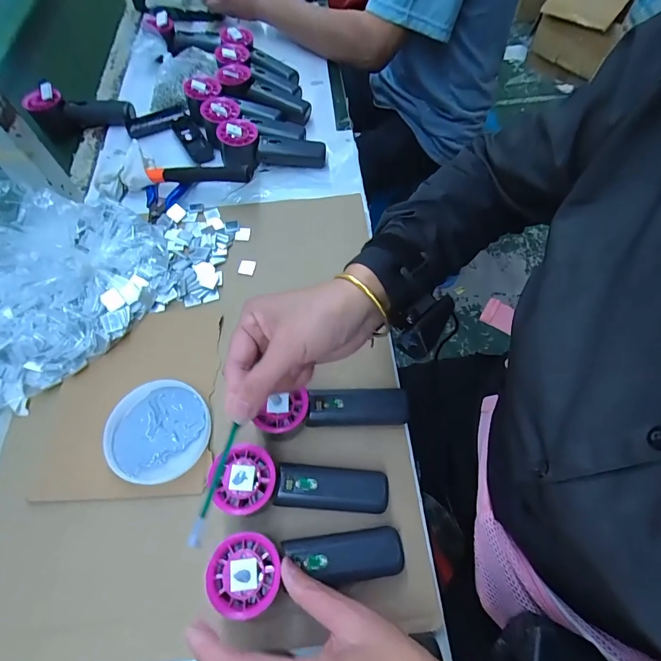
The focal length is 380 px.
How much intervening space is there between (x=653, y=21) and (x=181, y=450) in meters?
0.48

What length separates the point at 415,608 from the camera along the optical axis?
32.2cm

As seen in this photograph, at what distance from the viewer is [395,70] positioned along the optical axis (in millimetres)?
806

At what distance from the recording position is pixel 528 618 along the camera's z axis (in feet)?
0.82

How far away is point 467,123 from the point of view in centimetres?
83.3

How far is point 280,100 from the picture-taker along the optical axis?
62.3 centimetres

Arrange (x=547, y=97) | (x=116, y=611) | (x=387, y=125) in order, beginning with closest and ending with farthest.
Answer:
(x=116, y=611), (x=387, y=125), (x=547, y=97)

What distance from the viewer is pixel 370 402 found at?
0.38 m

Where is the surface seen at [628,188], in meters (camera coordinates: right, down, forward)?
(0.171, -0.081, 0.215)

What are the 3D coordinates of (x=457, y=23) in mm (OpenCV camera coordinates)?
(230, -556, 682)

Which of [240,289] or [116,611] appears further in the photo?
[240,289]

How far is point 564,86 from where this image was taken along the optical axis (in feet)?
6.10

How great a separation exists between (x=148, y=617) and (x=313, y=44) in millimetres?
919

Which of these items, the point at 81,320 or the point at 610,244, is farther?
the point at 81,320

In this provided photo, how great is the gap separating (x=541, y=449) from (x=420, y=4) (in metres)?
0.70

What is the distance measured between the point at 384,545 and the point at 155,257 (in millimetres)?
408

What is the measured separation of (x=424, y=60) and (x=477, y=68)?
133mm

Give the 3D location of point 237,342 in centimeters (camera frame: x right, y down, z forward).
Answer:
(-7.1, 0.9, 28.5)

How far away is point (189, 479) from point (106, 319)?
0.677ft

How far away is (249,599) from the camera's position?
0.29 meters

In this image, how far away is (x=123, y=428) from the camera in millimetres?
384

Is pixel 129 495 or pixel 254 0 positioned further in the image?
pixel 254 0

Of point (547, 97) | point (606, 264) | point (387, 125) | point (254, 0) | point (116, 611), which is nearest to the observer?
point (606, 264)
